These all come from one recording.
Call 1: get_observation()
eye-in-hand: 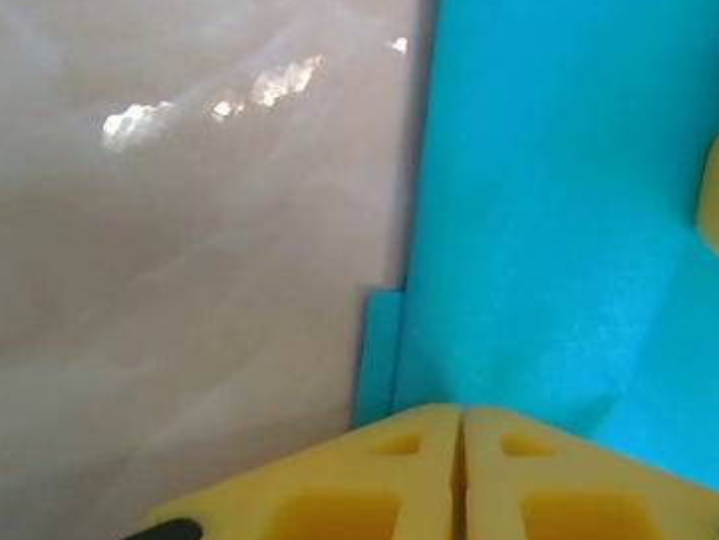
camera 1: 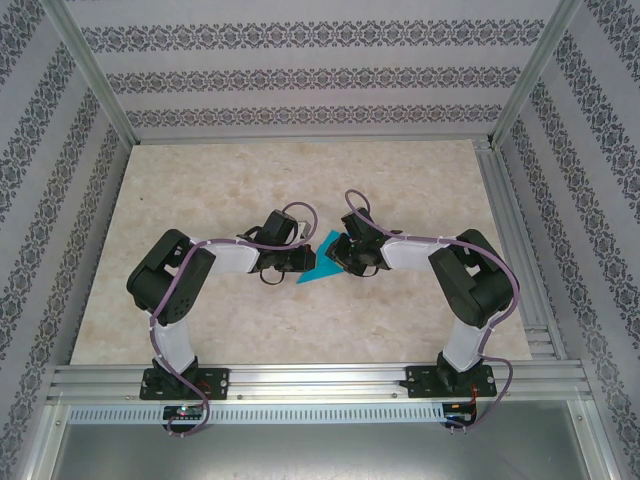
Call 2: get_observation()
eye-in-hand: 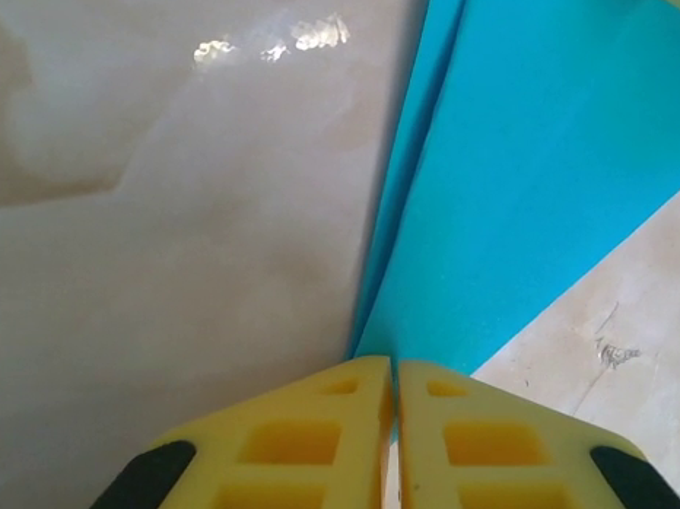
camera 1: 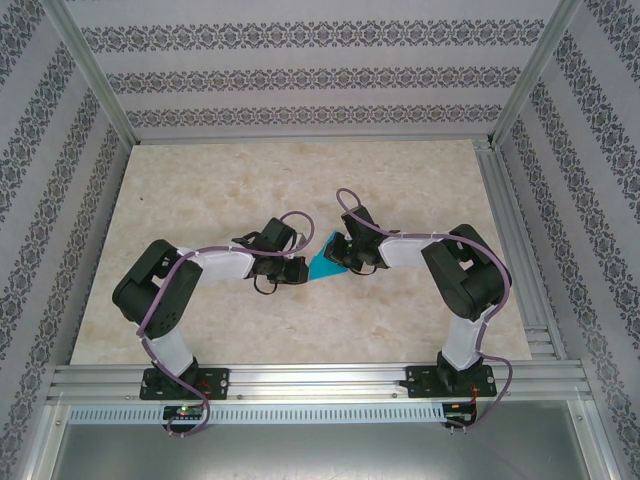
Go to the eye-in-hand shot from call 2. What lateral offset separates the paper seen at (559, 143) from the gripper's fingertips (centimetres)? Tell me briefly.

My estimate is 3.0 cm to the right.

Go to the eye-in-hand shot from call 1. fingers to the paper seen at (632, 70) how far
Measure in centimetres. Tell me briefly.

About 5.1 cm straight-line.

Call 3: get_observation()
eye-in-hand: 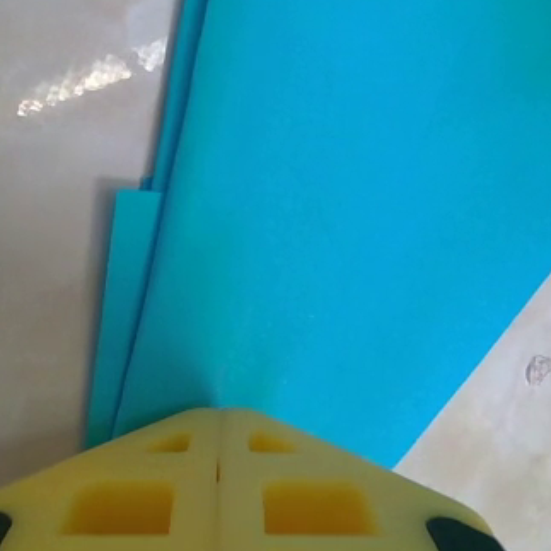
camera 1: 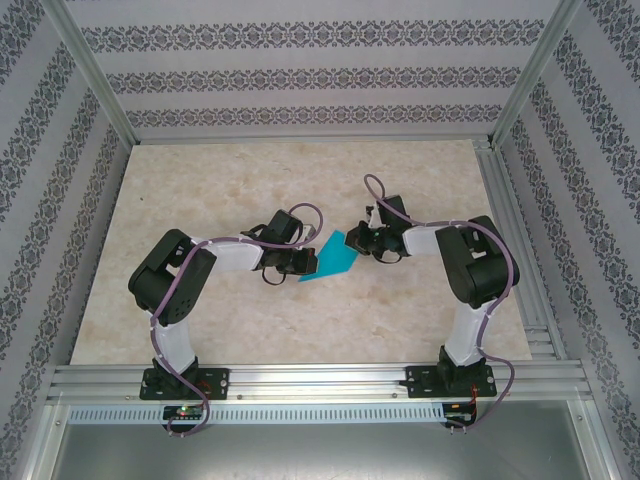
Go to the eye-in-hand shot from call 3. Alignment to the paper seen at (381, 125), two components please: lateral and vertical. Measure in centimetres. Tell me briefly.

2.5 cm to the right and 3.6 cm up, then it's aligned.

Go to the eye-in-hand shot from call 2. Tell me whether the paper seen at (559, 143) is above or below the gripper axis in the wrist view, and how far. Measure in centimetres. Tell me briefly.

Just 3.1 cm up.

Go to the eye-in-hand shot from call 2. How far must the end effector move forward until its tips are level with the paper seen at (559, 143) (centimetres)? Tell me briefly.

2.8 cm forward.

